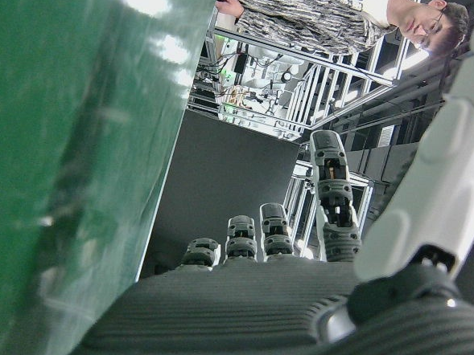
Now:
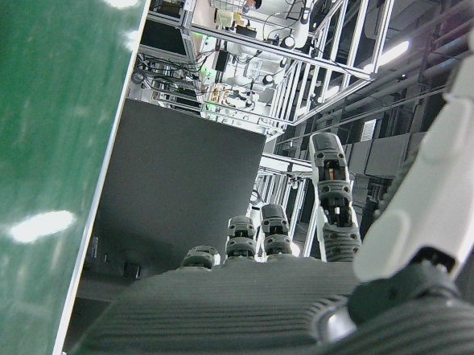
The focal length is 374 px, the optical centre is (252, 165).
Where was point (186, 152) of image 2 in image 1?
[219, 158]
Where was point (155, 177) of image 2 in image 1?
[188, 182]
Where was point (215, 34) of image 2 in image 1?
[237, 37]
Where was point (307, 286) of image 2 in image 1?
on the gripper
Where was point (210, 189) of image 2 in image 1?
[241, 195]
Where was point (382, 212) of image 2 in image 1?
on the gripper
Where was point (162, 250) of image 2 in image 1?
hidden
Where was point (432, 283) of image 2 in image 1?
on the gripper
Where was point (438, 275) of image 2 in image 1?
on the gripper
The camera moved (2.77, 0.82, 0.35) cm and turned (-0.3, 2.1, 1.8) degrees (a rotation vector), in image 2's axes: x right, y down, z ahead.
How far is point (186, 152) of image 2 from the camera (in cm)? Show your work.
Match in image 1: (219, 158)
Lens distortion: small
Without the rotation = (219, 158) rotated by (0.3, -2.1, -1.8) degrees = (205, 157)
Shift in x = 205 − 186 = 19 px
Pixels from centre = 205 − 252 = -47 px
Depth = (focal length × move right − pixels from centre × move ahead) ÷ shift = (374 × 2.77 − (-47) × 0.35) ÷ 19 = (1035.98 − (-16.45)) ÷ 19 = 1052.43 ÷ 19 = 55.4 cm
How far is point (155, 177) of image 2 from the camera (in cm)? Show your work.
Match in image 1: (188, 182)
Lens distortion: small
Without the rotation = (188, 182) rotated by (0.3, -2.1, -1.8) degrees = (174, 182)
Shift in x = 174 − 155 = 19 px
Pixels from centre = 174 − 252 = -78 px
Depth = (focal length × move right − pixels from centre × move ahead) ÷ shift = (374 × 2.77 − (-78) × 0.35) ÷ 19 = (1035.98 − (-27.3)) ÷ 19 = 1063.28 ÷ 19 = 56.0 cm
